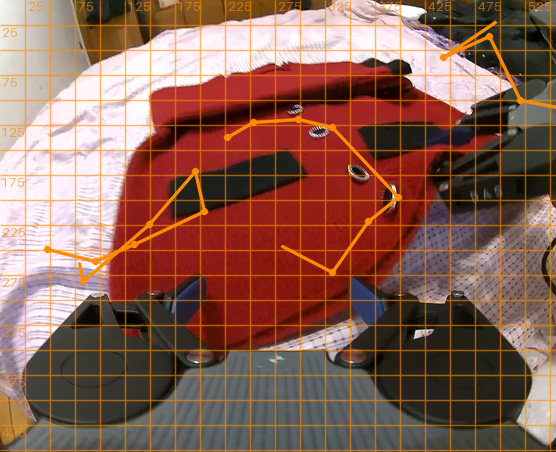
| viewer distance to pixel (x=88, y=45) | 210.2cm |
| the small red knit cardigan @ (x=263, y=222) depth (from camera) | 20.1cm |
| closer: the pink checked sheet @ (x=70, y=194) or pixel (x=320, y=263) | pixel (x=320, y=263) |
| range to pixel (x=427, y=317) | 8.5cm |
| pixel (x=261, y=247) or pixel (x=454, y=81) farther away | pixel (x=454, y=81) |
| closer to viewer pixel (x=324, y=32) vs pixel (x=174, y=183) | pixel (x=174, y=183) |
